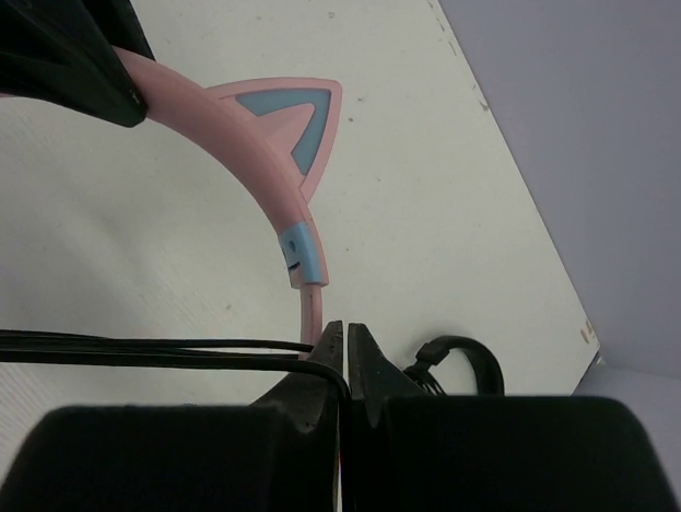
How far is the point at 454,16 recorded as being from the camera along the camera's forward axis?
0.523 m

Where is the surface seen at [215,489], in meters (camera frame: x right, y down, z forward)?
(-0.009, 0.016, 0.030)

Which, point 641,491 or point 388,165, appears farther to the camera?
point 388,165

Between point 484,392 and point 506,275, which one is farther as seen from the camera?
point 506,275

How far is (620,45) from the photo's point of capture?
422 millimetres

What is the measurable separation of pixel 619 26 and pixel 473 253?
27.7 centimetres

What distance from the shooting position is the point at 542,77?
0.495m

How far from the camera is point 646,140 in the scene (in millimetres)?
458

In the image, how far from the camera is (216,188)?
0.380 meters

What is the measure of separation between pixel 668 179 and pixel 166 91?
53.4 centimetres

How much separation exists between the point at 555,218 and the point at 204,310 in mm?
493

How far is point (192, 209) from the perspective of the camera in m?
0.369

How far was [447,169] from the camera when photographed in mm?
526

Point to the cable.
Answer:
(153, 355)

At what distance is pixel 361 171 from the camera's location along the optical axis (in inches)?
18.09

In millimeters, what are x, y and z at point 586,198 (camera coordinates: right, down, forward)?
(321, -75, 551)

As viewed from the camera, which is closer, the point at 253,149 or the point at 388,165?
the point at 253,149

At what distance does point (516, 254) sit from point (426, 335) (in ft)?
0.631
